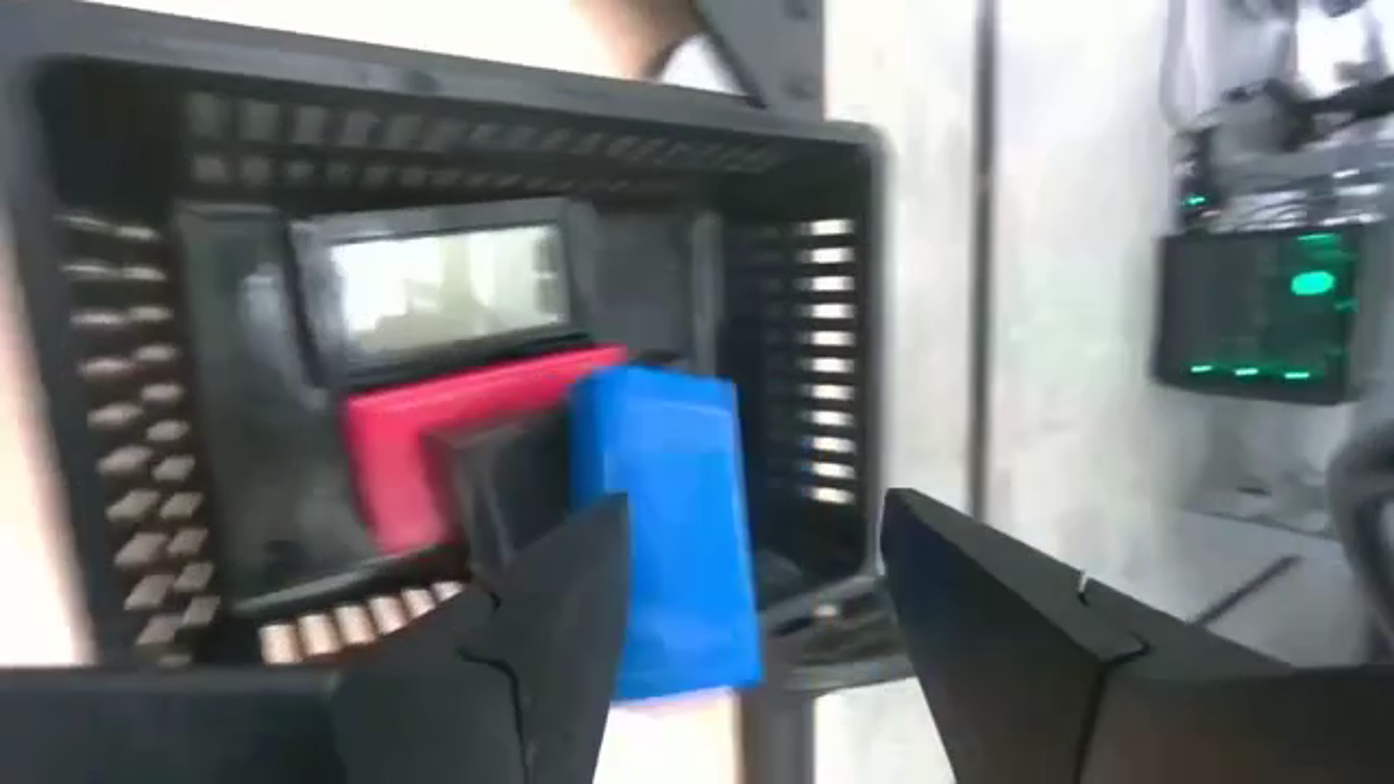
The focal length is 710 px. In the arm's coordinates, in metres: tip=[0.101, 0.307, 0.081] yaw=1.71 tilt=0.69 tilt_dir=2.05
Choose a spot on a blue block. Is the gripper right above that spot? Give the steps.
Blue block: pixel (663, 523)
Where the gripper would land: (654, 482)
Error right in the image ≈ 0.001 m
Error up in the image ≈ -0.008 m
Image right, in the arm's axes = (cos(yaw), sin(yaw)) = (cos(1.71), sin(1.71)) = (-0.139, 0.990)
Image up, in the arm's axes = (-sin(yaw), cos(yaw)) = (-0.990, -0.139)
Move = error right * image right + error up * image up = 0.001 * (-0.139, 0.990) + (-0.008) * (-0.990, -0.139) = (0.008, 0.002) m
New position = tip + move = (0.101, 0.307) + (0.008, 0.002) = (0.109, 0.309) m
Distance to move = sqrt(0.008^2 + 0.002^2) = 0.008 m
Lined up (within 0.02 m)? 0.008 < 0.02, so yes
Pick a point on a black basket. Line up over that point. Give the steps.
Black basket: pixel (131, 327)
Where the gripper would land: (654, 482)
Error right in the image ≈ -0.077 m
Error up in the image ≈ 0.030 m
Image right, in the arm's axes = (cos(yaw), sin(yaw)) = (cos(1.71), sin(1.71)) = (-0.139, 0.990)
Image up, in the arm's axes = (-sin(yaw), cos(yaw)) = (-0.990, -0.139)
Move = error right * image right + error up * image up = -0.077 * (-0.139, 0.990) + 0.030 * (-0.990, -0.139) = (-0.019, -0.080) m
New position = tip + move = (0.101, 0.307) + (-0.019, -0.080) = (0.082, 0.227) m
Distance to move = sqrt((-0.019)^2 + (-0.080)^2) = 0.082 m
Already lined up (within 0.02 m)? 0.082 >= 0.02, so no
